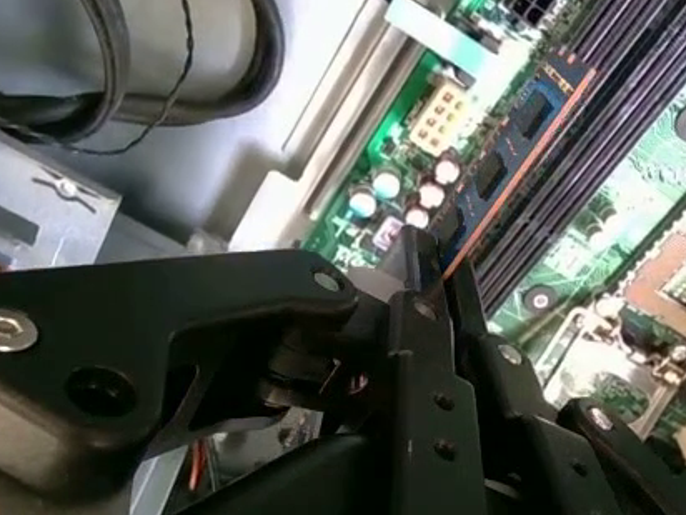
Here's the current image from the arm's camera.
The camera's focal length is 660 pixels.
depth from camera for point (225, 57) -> Approximately 8.3 in
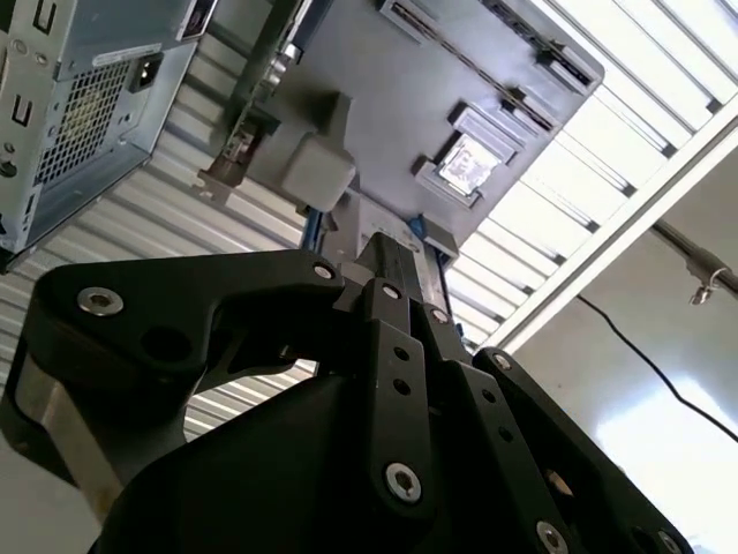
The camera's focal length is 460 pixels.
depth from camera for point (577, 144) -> Approximately 13.8 in
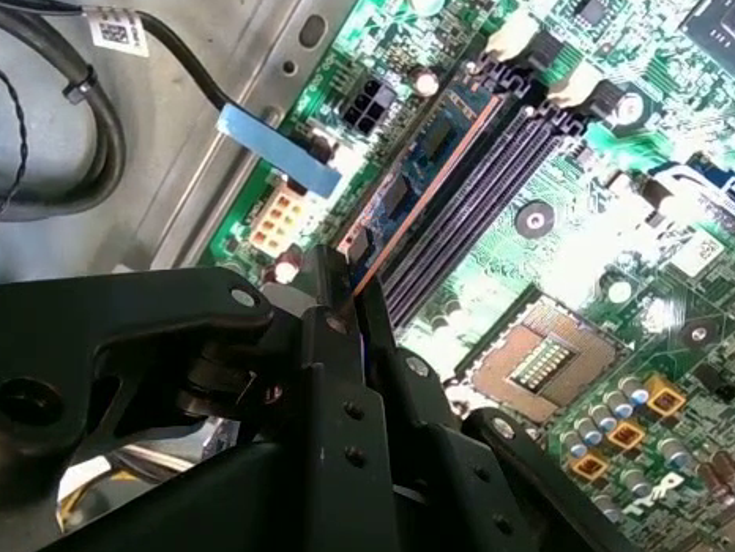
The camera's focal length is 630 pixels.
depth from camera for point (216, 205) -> Approximately 7.8 in
